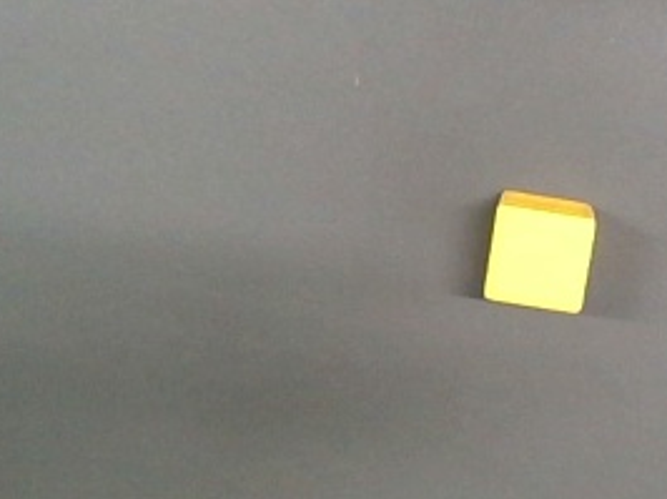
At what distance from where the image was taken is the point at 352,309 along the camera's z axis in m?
0.558

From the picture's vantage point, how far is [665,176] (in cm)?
50.7

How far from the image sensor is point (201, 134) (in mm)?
556

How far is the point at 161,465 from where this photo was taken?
1.972 feet

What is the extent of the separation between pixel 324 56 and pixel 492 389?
20.9cm

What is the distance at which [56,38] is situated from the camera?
0.562 m

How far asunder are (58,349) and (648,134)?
1.176 feet

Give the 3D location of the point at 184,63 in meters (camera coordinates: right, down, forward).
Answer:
(-0.079, -0.102, 0.550)

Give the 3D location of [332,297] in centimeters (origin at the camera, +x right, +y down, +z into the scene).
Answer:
(0.1, 2.6, 55.9)

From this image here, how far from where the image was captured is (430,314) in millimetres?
550

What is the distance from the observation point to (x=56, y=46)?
563 millimetres

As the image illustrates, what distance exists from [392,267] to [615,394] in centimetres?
14.6

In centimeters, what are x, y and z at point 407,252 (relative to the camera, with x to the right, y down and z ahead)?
(4.3, 0.1, 54.5)

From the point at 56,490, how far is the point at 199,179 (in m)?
0.209

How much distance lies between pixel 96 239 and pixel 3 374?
3.97 inches

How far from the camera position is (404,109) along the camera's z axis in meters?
0.530

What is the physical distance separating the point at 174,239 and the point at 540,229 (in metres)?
0.212

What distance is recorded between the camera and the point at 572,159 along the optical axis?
51.6 centimetres
